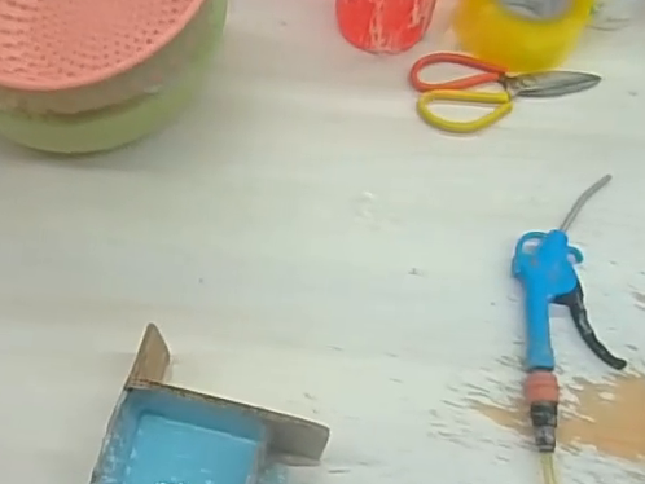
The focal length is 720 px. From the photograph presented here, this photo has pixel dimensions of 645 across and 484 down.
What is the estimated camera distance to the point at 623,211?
0.699m

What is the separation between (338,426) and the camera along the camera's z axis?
1.995 feet

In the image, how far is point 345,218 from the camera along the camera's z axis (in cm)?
70.3

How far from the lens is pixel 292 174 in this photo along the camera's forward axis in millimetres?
714

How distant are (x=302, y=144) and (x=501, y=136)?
20.3cm

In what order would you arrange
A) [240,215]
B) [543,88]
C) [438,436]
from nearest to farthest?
[438,436], [240,215], [543,88]

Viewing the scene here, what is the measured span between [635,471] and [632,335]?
0.125 metres

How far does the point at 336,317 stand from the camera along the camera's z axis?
2.210 feet

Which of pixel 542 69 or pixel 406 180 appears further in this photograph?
pixel 542 69

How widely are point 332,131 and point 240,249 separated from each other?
156mm

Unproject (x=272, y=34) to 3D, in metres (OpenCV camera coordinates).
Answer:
(-0.055, -0.230, 0.802)

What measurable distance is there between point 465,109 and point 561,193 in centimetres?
12.9

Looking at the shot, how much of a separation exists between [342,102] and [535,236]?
239 millimetres

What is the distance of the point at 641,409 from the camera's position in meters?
0.617

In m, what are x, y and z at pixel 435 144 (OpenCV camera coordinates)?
(0.114, -0.098, 0.732)

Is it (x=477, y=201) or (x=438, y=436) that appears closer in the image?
(x=438, y=436)

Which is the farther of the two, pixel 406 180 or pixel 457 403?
pixel 406 180

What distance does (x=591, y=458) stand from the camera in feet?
1.963

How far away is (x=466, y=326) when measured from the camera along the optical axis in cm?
66.1

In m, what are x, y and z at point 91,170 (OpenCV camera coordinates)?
(-0.218, -0.068, 0.679)

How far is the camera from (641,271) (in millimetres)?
685

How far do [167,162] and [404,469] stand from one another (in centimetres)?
35.7

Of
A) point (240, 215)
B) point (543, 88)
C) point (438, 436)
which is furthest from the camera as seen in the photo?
point (543, 88)
